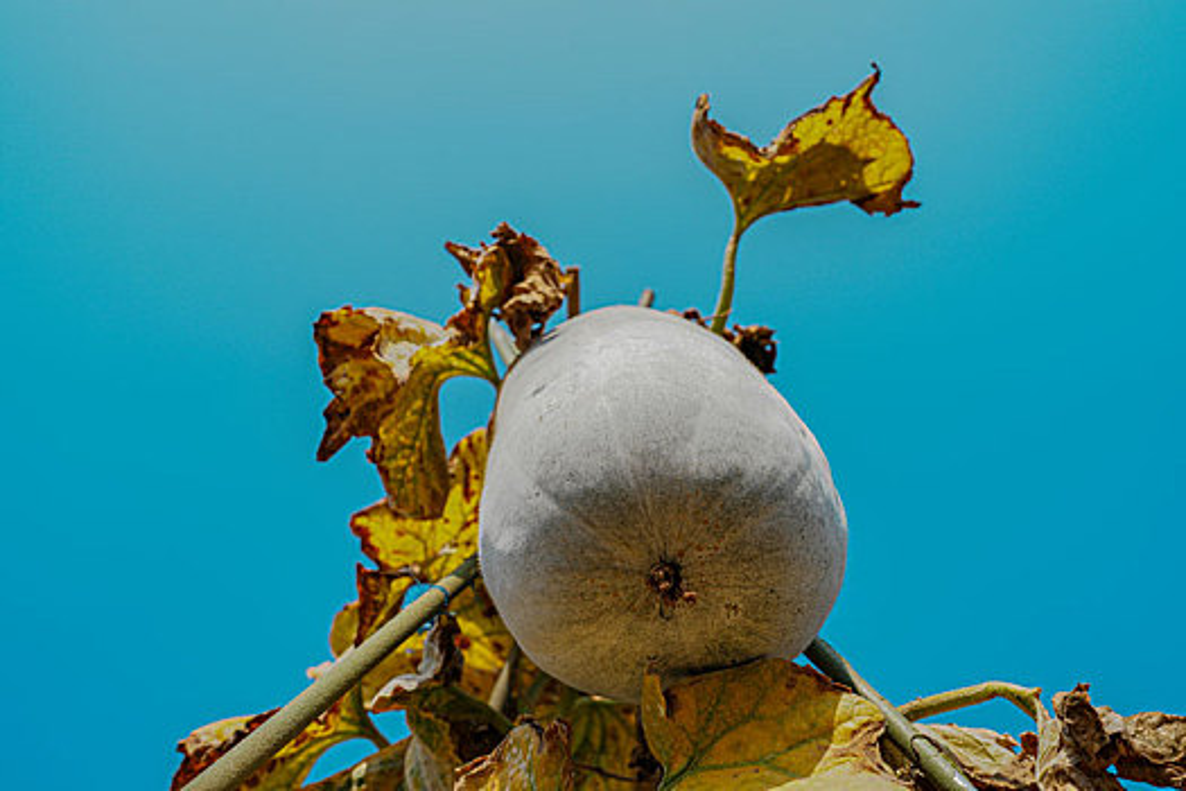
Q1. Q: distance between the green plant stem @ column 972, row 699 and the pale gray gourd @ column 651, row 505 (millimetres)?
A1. 263

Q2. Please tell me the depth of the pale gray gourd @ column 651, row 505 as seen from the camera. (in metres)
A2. 0.645

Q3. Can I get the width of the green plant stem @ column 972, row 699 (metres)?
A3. 0.009

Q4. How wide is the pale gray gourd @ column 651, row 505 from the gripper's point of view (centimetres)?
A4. 19.6

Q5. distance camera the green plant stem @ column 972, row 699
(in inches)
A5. 30.2

